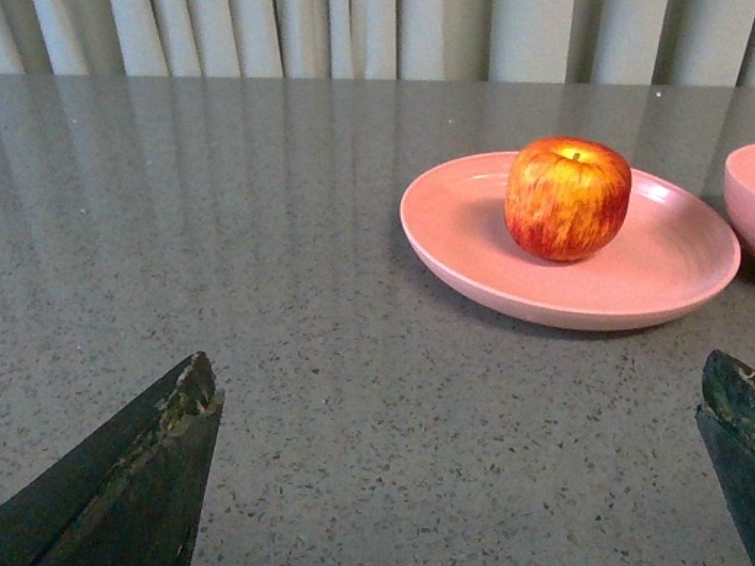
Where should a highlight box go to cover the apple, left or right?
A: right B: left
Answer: A
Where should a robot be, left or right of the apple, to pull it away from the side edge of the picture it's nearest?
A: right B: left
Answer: B
